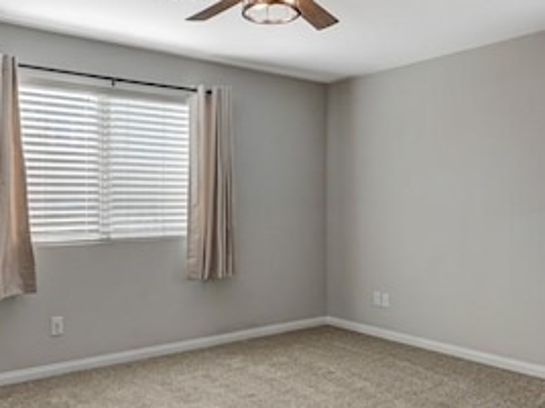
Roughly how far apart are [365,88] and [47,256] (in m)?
3.19

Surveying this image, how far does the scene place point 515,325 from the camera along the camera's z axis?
4.41m

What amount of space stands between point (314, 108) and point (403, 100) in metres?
0.98

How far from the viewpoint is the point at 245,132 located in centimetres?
530

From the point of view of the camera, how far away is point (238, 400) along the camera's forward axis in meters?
3.71

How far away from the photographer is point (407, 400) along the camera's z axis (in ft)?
12.2

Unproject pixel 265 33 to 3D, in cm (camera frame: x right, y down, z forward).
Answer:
(-5, -123, 420)

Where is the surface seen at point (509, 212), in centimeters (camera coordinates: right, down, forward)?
(177, 6, 444)

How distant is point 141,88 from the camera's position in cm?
463

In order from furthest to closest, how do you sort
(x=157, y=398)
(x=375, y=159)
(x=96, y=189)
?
(x=375, y=159)
(x=96, y=189)
(x=157, y=398)

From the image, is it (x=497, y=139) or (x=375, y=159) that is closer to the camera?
(x=497, y=139)

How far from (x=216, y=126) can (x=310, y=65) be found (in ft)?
3.38

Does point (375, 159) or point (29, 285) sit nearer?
point (29, 285)

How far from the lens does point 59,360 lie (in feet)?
13.9

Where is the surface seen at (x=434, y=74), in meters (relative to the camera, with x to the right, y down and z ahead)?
(1.35, -1.09, 4.94)

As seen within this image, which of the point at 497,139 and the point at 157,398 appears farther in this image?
the point at 497,139

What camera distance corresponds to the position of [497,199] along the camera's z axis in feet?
14.8

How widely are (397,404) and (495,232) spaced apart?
165 centimetres

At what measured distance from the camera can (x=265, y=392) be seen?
386cm

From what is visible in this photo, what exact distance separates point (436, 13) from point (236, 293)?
2.84 metres

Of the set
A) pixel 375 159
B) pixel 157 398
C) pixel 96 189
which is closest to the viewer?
pixel 157 398

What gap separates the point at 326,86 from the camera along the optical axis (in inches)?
233

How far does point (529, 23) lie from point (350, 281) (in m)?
2.80
